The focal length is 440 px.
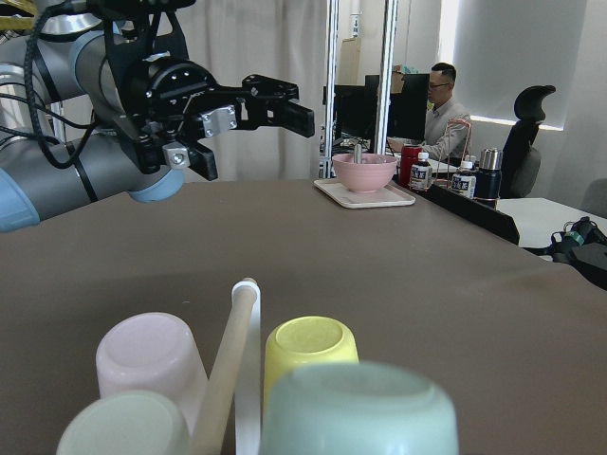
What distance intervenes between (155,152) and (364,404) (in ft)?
0.833

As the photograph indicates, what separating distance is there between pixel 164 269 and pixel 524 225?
1.113m

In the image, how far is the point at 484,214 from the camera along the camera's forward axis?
1023 mm

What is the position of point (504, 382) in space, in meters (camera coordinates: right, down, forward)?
(0.224, 0.176, 0.492)

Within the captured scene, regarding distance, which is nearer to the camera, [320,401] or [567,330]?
[320,401]

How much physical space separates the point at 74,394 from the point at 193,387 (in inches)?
9.77

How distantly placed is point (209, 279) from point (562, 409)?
51.9 cm

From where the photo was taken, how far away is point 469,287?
0.718m

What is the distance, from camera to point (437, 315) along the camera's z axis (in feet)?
2.074

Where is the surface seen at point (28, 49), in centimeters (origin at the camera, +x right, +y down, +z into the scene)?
(-24.9, -16.0, 39.4)

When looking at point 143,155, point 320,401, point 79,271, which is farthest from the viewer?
point 79,271

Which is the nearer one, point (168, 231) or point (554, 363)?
point (554, 363)

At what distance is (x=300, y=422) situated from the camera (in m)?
0.135

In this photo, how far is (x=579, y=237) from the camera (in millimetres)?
1011

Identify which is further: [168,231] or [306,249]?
[168,231]

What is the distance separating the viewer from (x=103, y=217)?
1033mm

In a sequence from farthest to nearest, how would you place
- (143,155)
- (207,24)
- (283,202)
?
(207,24), (283,202), (143,155)

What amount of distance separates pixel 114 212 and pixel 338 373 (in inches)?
40.93

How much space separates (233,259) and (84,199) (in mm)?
396

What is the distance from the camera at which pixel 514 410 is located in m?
0.448

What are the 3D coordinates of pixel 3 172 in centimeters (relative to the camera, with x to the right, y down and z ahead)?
(-27.1, -4.8, 39.2)

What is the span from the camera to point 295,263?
0.804m

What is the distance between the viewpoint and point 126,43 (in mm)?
326
